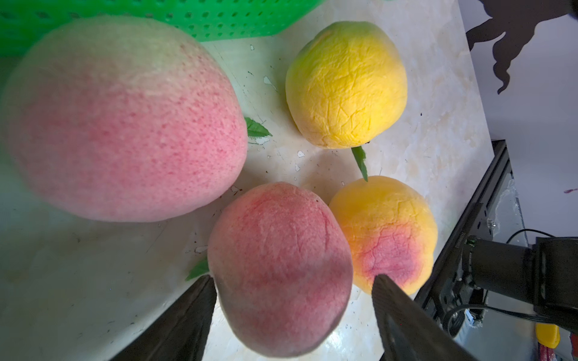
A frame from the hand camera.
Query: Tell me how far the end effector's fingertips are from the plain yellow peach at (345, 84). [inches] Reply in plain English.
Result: From the fingertips, the distance to the plain yellow peach at (345, 84) comes to 3.9 in.
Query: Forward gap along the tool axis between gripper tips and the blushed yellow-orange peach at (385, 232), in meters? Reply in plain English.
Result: Looking down the gripper's axis, the fingertips are behind the blushed yellow-orange peach at (385, 232) by 0.029 m.
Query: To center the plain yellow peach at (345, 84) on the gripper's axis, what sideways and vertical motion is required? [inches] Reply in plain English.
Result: The sideways and vertical offset from the gripper's axis to the plain yellow peach at (345, 84) is 1.1 in right and 3.1 in up.
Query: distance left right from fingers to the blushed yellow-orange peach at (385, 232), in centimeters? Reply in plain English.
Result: The side offset from the fingertips to the blushed yellow-orange peach at (385, 232) works out to 5.5 cm right.
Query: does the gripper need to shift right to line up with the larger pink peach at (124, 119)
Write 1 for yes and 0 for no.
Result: 0
